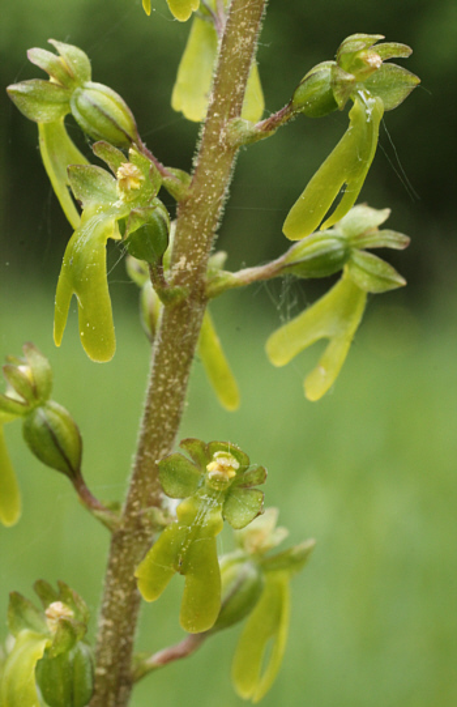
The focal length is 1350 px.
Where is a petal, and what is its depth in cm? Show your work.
Position in the image: (88, 286)
Edge pixels: (89, 216), (89, 357)
Apparent size = 357 - 216 = 141 px
Real size: about 1.0 cm
Depth = focal length * real size / apparent size = 1350 * 1.0 / 141 = 9.6 cm
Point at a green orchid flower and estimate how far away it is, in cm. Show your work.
Position in the image: (95, 237)
Edge pixels: (88, 354), (132, 148)
Apparent size = sqrt((132 - 88)^2 + (354 - 148)^2) = 211 px
Real size: about 1.5 cm
Depth = focal length * real size / apparent size = 1350 * 1.5 / 211 = 9.6 cm
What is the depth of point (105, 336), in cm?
9.5
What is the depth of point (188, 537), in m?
0.095
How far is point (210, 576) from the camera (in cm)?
9.5
